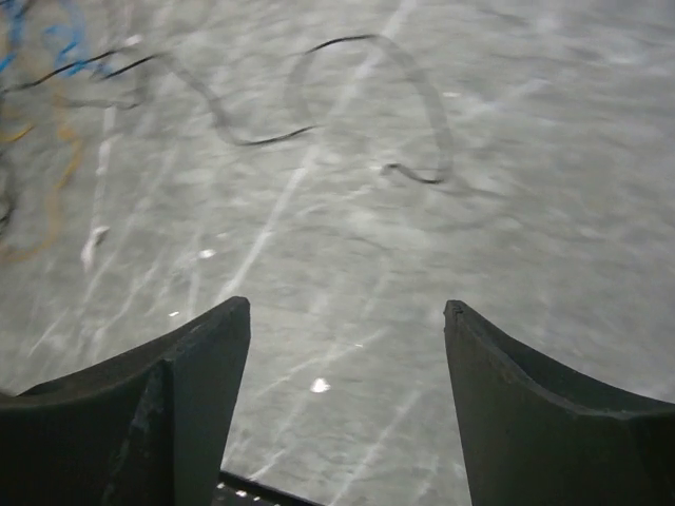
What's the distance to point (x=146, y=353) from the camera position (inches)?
3.8 inches
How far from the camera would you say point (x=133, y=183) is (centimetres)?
29.9 centimetres
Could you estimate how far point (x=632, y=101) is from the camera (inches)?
8.6 inches
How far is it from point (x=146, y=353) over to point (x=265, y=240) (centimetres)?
18.2 centimetres
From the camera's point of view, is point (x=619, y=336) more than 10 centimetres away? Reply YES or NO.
YES
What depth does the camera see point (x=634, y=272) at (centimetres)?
22.4 centimetres
